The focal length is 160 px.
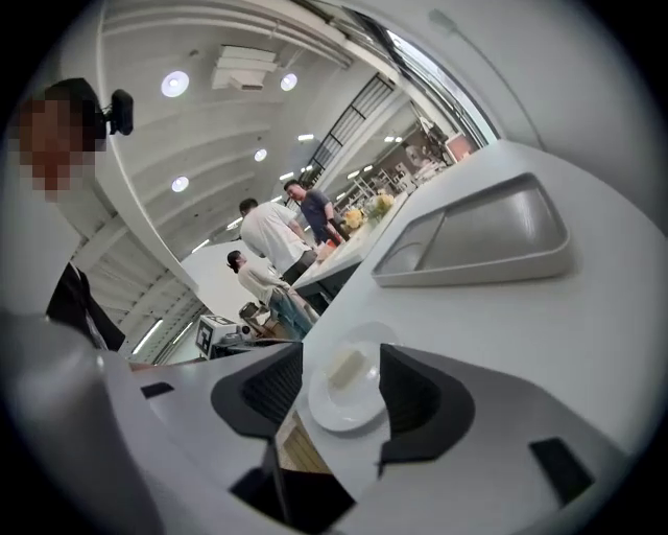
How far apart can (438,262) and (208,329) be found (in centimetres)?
42.2

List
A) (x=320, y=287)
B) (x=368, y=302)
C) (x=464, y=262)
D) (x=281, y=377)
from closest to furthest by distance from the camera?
(x=281, y=377)
(x=464, y=262)
(x=368, y=302)
(x=320, y=287)

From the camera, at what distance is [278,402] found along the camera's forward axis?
65 mm

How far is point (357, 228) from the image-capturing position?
1.083 m

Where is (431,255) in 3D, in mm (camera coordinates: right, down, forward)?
(169, -19, 253)

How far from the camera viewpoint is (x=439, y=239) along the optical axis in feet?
0.876

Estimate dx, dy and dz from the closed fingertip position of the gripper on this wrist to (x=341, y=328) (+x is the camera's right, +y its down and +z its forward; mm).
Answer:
(19, 78, 207)

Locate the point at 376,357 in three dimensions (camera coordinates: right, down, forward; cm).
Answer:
(5.4, 12.5, 19.2)

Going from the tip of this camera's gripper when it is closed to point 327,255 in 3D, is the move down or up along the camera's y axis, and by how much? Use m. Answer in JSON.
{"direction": "up", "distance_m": 0.132}

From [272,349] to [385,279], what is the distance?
0.838ft

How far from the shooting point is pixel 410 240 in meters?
0.344

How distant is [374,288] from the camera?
0.344 metres

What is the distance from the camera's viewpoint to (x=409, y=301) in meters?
0.230

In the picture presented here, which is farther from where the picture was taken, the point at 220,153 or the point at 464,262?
the point at 220,153

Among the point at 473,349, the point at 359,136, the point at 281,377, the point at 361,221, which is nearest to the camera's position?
the point at 281,377

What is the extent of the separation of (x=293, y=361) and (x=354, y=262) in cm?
51.0

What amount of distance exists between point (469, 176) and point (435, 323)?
1.920ft

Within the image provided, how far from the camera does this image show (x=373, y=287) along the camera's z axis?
0.352 m

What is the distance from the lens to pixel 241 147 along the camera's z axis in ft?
11.732

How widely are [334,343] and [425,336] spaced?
178 mm

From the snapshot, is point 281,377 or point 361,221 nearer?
point 281,377

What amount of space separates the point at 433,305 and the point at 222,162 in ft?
18.500

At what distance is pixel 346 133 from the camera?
4096 mm

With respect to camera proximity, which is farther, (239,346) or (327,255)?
(327,255)

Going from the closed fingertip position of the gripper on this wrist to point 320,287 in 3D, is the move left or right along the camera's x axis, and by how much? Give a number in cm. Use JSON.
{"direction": "left", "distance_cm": 8.1}

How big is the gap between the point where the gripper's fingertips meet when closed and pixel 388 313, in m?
0.171

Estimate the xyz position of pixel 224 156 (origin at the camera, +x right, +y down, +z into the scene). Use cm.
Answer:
(-317.5, -313.1, 336.3)
